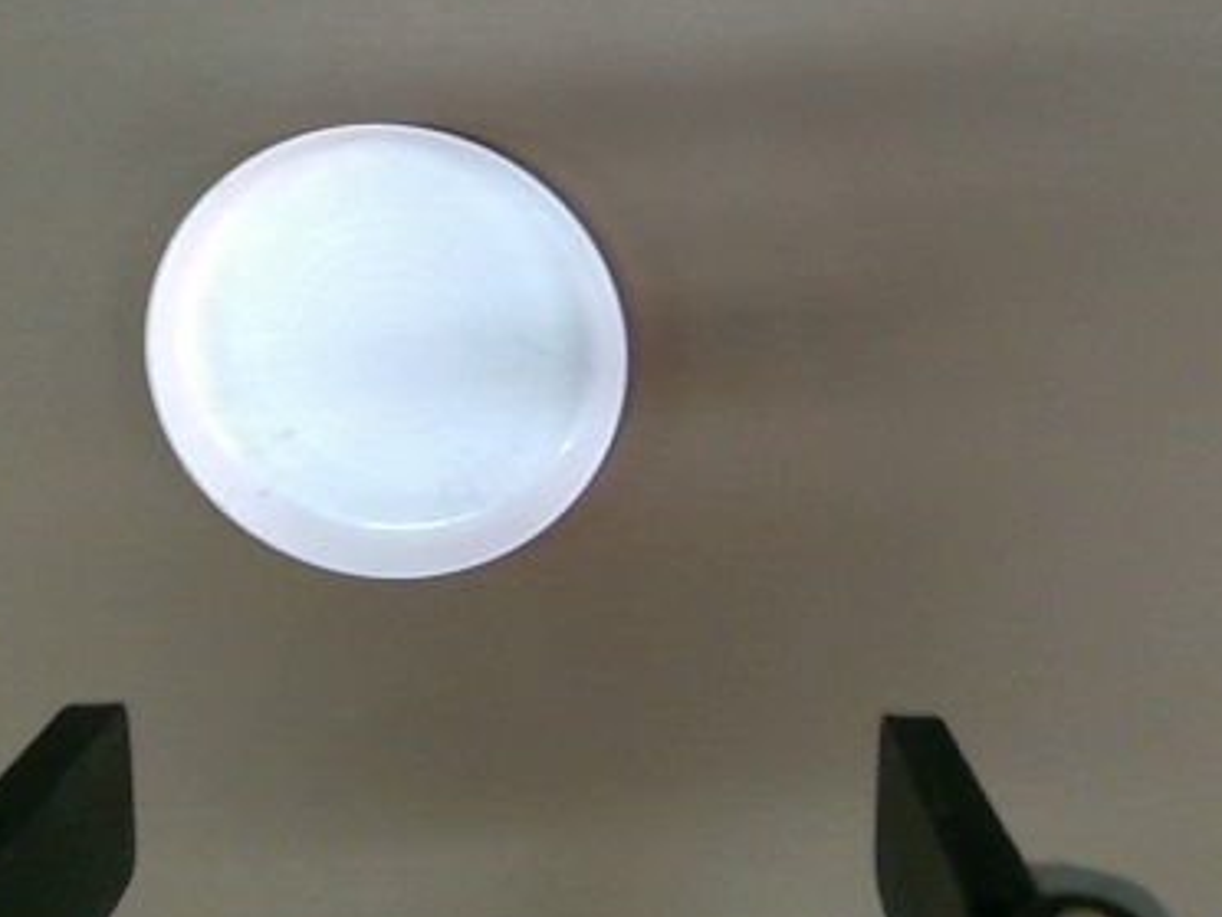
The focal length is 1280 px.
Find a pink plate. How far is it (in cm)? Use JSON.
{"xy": [385, 350], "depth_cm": 50.7}
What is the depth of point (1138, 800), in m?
0.56
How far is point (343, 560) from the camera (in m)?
0.52
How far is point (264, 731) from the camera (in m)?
0.56
